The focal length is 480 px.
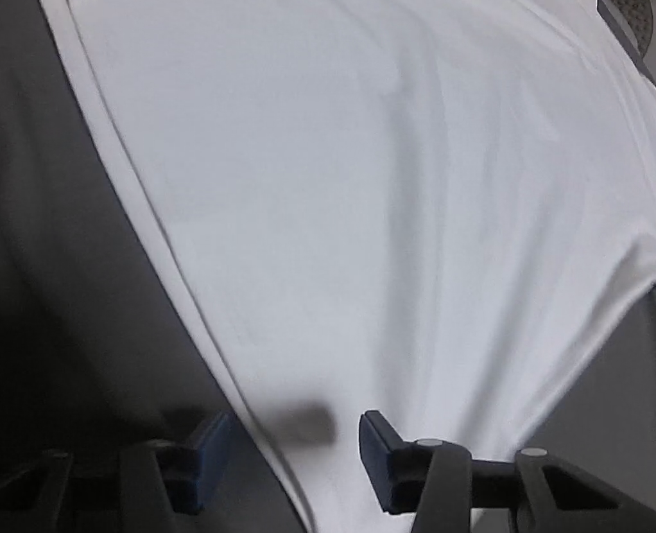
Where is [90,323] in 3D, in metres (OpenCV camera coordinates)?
(-0.080, 0.018, 0.147)

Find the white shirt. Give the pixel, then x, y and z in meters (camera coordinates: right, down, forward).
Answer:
[351, 122], at (0.012, -0.069, 0.224)

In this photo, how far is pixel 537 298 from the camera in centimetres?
24.5

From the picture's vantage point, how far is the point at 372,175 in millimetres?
219

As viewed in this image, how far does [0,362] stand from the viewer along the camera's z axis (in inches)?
5.06

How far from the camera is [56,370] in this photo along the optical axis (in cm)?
13.7

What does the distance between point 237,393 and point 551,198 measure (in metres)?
0.23

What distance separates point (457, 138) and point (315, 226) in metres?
0.11

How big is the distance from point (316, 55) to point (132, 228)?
0.13 meters

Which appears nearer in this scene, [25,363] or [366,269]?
[25,363]

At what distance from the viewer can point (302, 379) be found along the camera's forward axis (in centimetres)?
17.3

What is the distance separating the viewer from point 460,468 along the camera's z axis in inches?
3.36

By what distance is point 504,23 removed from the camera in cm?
32.7

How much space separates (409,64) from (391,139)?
0.06m

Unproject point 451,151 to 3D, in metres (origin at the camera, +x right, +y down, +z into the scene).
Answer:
(0.067, -0.063, 0.249)

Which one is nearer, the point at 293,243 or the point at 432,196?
the point at 293,243

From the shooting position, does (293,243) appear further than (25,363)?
Yes

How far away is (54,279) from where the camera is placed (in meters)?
0.15
